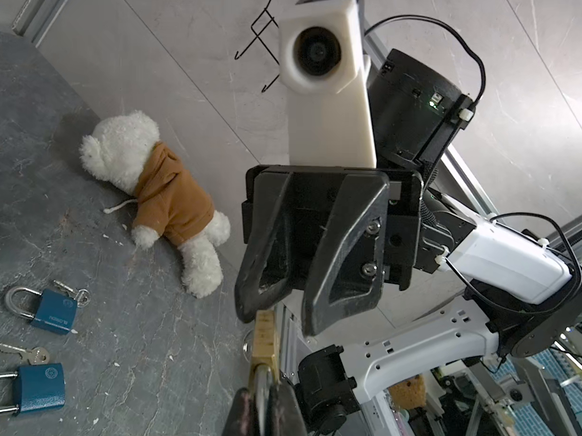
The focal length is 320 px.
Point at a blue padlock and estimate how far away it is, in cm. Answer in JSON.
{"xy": [37, 380], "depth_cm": 27.4}
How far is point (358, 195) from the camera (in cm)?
14.9
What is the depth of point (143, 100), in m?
0.679
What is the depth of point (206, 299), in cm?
55.8
